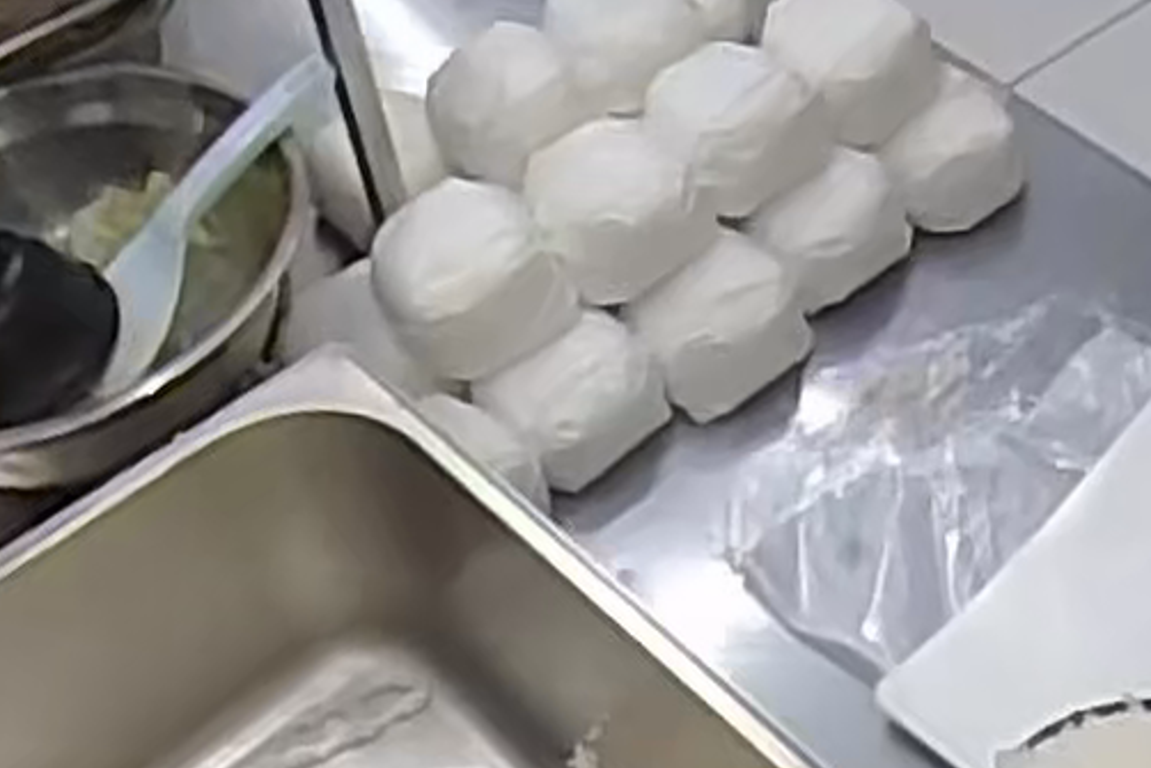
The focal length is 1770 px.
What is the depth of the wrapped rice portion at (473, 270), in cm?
81.5
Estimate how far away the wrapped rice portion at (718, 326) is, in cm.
83.3
